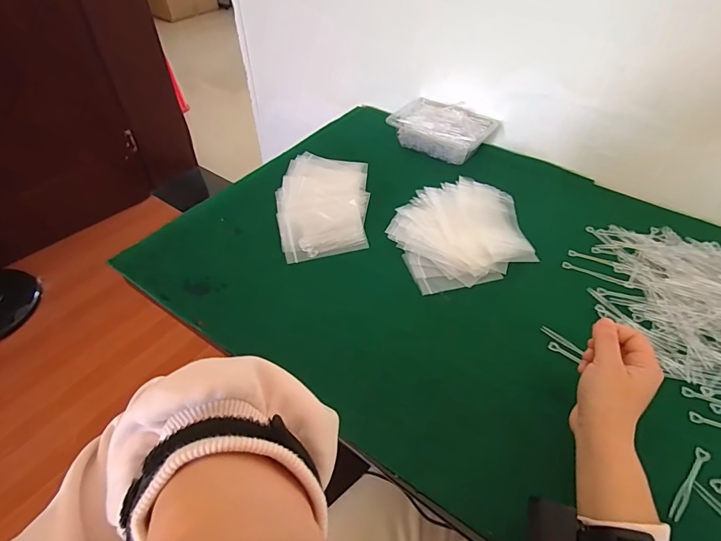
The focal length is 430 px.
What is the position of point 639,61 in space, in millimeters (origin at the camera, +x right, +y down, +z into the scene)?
(405, -303, 616)

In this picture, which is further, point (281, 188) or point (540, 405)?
point (281, 188)

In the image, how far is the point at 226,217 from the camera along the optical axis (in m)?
0.648

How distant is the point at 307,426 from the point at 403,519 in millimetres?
408

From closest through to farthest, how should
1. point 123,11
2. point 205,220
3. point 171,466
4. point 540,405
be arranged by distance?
point 171,466, point 540,405, point 205,220, point 123,11

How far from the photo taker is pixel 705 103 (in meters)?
0.645

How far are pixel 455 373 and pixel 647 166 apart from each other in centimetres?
49.1

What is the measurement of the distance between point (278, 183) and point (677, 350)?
1.902 feet

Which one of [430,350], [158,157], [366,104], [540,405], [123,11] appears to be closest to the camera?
[540,405]

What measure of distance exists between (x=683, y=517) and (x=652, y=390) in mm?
122

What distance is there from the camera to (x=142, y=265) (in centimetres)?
55.9

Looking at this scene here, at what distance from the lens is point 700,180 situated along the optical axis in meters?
0.676

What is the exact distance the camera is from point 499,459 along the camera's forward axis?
47.0 cm

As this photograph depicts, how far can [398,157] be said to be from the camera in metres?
0.780

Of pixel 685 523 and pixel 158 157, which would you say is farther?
pixel 158 157

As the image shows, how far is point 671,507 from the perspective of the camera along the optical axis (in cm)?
38.7

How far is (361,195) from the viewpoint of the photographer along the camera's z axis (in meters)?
0.673

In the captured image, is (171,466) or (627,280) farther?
(627,280)

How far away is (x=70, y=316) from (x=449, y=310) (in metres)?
1.380

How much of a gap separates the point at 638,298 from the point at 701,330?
2.87 inches

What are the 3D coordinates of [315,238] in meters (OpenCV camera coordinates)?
(-0.065, -0.047, 0.619)

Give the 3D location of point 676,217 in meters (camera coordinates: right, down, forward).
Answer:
(0.507, -0.084, 0.681)

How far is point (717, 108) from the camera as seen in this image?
2.106ft
